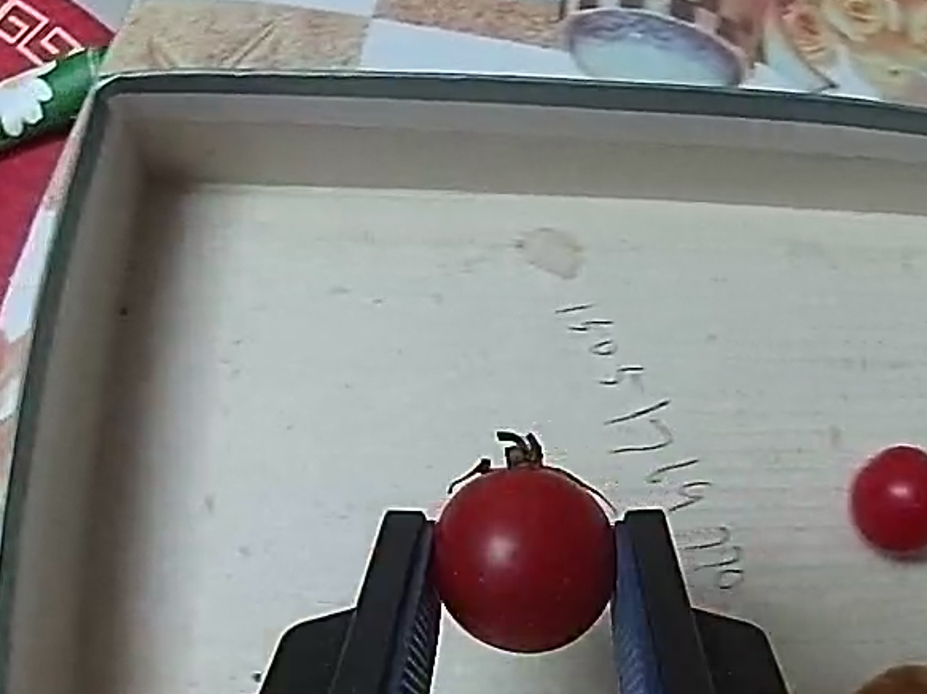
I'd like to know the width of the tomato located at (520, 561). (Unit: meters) 0.023 m
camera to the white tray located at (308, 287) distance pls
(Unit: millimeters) 192 mm
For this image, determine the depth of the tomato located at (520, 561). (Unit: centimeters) 10.8 cm
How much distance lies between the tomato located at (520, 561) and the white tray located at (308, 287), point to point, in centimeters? 9.9 cm
